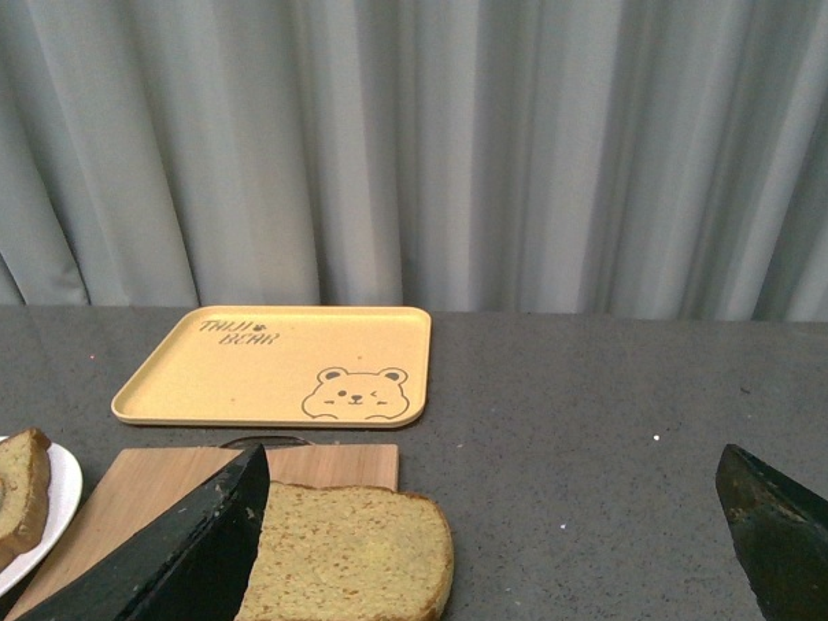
> Which way and how far, horizontally and vertically, to line the fingers up with the plate seen at column 66, row 485 (millimetres)?
295 mm to the left; 240 mm down
> Along the gripper's pointing direction, would the plate seen at column 66, row 485 lie beyond a 550 mm advance? Return a boolean.
false
